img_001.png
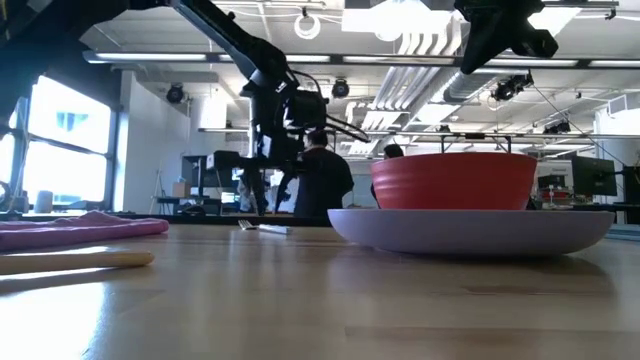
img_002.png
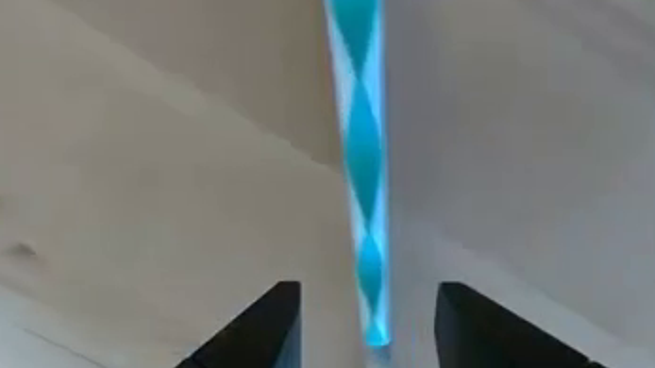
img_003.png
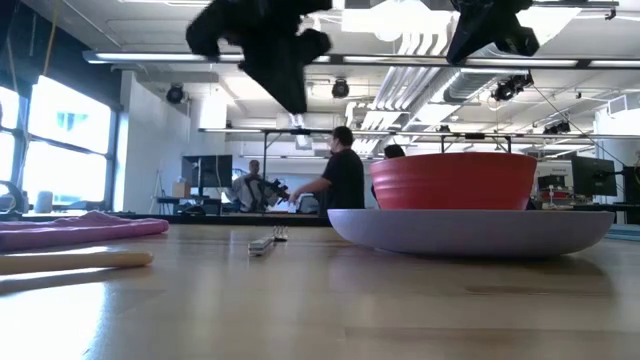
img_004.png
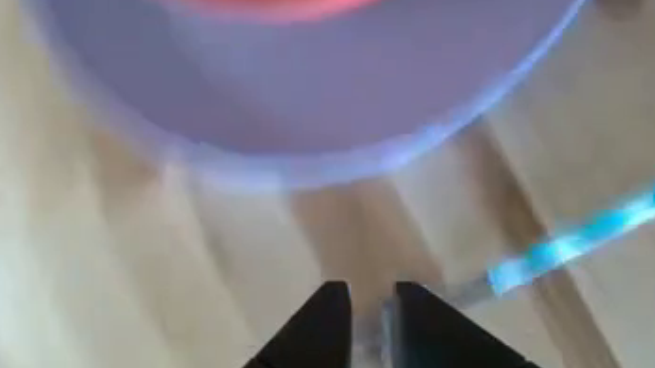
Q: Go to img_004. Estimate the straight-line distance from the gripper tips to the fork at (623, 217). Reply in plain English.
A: My estimate: 15.3 centimeters.
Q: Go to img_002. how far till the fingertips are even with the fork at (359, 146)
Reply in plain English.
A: The fork at (359, 146) is 2.5 centimeters ahead.
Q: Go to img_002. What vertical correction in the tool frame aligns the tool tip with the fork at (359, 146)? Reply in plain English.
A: The fork at (359, 146) is 2.4 centimeters up.
